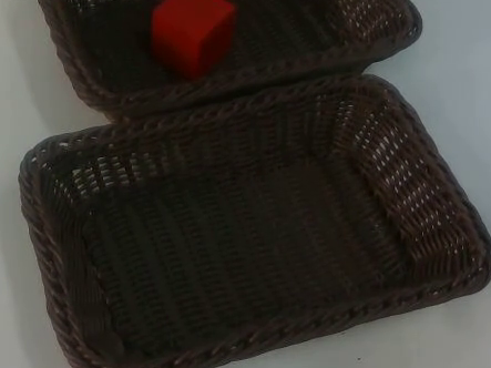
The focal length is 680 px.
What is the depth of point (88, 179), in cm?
50.4
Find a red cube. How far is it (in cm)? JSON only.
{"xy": [193, 27], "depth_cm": 54.0}
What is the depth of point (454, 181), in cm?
48.0
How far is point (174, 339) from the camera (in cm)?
46.2
